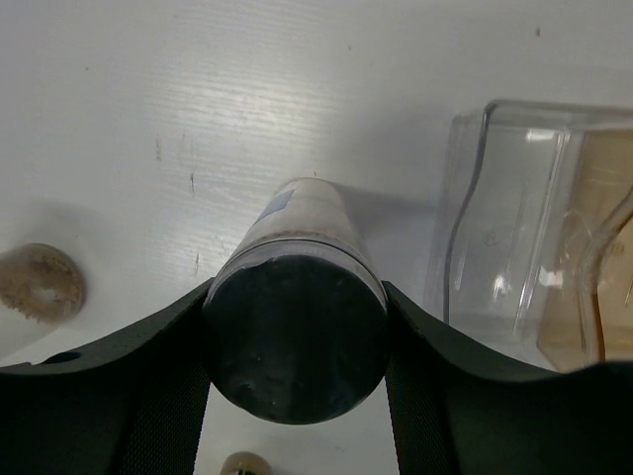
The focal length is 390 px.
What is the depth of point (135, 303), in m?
0.278
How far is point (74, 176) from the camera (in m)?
0.255
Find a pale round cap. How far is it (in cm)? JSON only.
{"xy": [39, 282], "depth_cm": 27.0}
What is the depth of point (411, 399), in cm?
9.5
